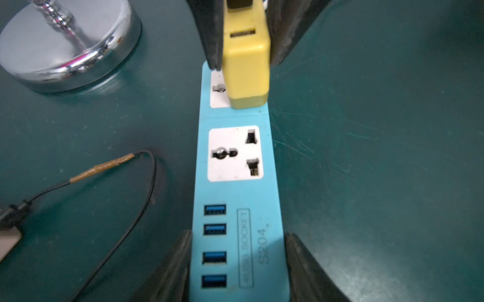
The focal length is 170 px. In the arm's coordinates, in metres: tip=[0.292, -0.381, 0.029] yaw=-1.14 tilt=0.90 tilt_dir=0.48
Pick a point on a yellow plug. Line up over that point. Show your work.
Yellow plug: pixel (246, 66)
Spot straight below the gripper: (240, 243)
Error right in the picture: about 0.006 m
Error up in the picture: about 0.073 m
Picture right, in the arm's axes = (cos(yaw), sin(yaw)) = (cos(-1.14), sin(-1.14)) = (0.418, -0.909)
Picture up, in the arm's axes = (-sin(yaw), cos(yaw)) = (0.909, 0.418)
Move = error right * picture right + error up * picture up = 0.006 * (0.418, -0.909) + 0.073 * (0.909, 0.418) = (0.069, 0.025) m
Target = tip + move = (0.292, -0.381) + (0.069, 0.025) = (0.361, -0.356) m
Length of the move = sqrt(0.069^2 + 0.025^2) = 0.073 m
Lined up before the move (within 0.02 m)? 0.073 >= 0.02, so no
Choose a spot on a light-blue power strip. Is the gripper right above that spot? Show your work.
Light-blue power strip: pixel (236, 161)
Spot straight below the gripper: (240, 243)
Error right in the picture: about 0.000 m
Error up in the picture: about 0.038 m
Picture right, in the arm's axes = (cos(yaw), sin(yaw)) = (cos(-1.14), sin(-1.14)) = (0.418, -0.909)
Picture up, in the arm's axes = (-sin(yaw), cos(yaw)) = (0.909, 0.418)
Move = error right * picture right + error up * picture up = 0.000 * (0.418, -0.909) + 0.038 * (0.909, 0.418) = (0.035, 0.016) m
Target = tip + move = (0.292, -0.381) + (0.035, 0.016) = (0.327, -0.365) m
Length of the move = sqrt(0.035^2 + 0.016^2) = 0.038 m
Lined up (within 0.02 m)? 0.038 >= 0.02, so no
